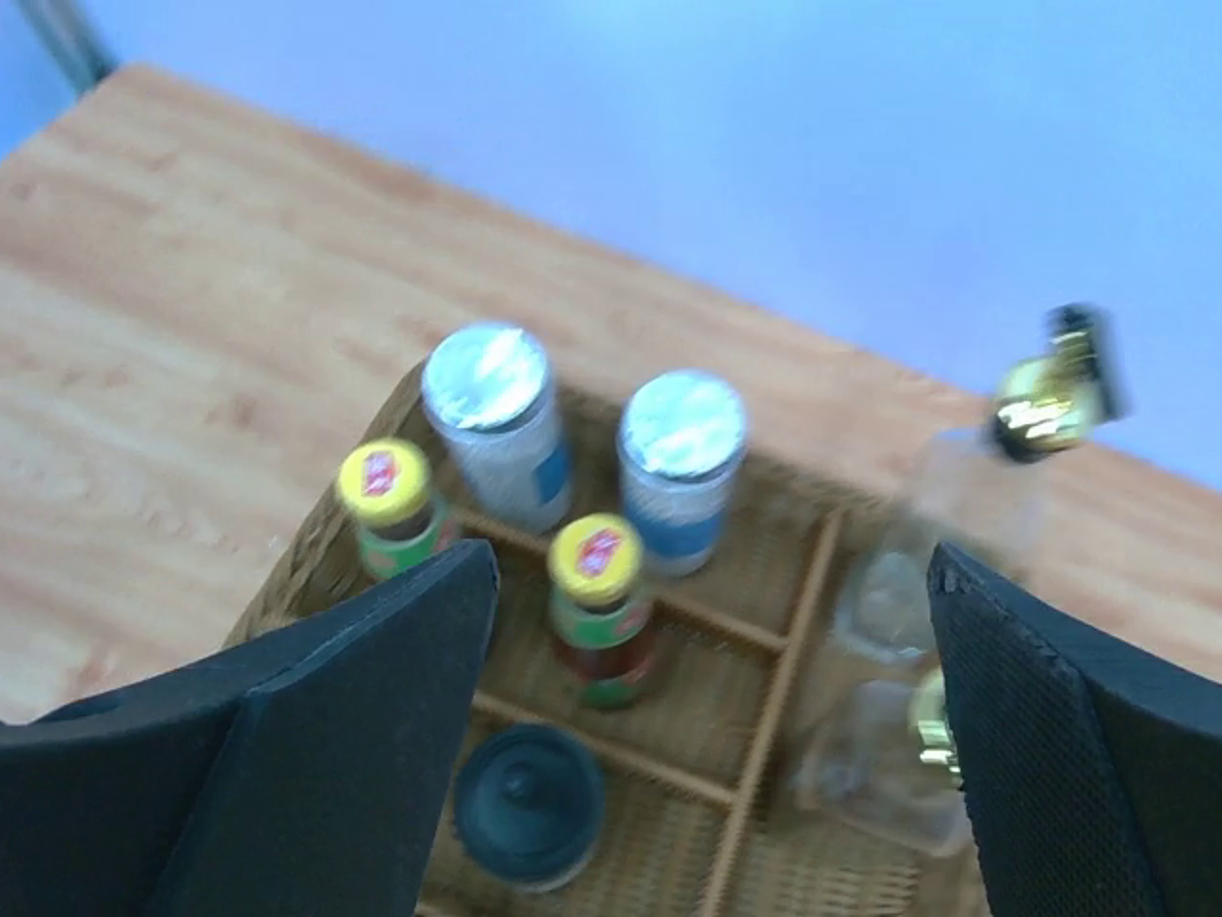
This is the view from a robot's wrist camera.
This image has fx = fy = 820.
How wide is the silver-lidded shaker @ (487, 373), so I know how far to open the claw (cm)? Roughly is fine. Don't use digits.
Six centimetres.
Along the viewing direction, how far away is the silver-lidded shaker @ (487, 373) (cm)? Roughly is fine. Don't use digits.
Thirty-nine centimetres.
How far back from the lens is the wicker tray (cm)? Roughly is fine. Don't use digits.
Forty-seven centimetres.
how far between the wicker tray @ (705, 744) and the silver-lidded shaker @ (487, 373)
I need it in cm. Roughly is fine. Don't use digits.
Twenty-four centimetres.
